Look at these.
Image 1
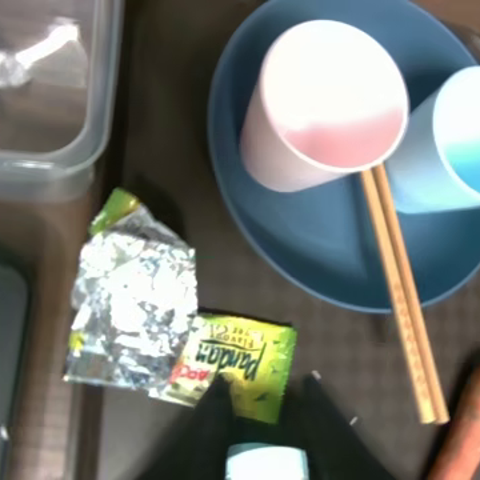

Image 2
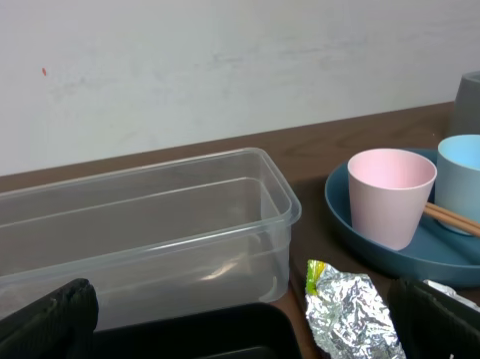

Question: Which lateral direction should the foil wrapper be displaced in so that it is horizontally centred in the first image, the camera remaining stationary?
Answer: Right.

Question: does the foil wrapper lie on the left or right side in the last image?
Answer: Right.

